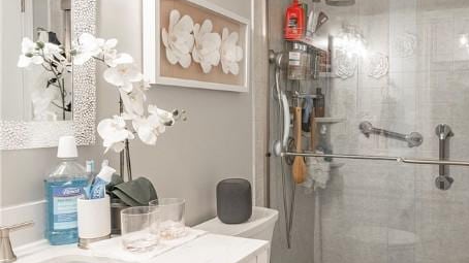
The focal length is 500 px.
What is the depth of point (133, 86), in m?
1.257
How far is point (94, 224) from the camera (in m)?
1.176
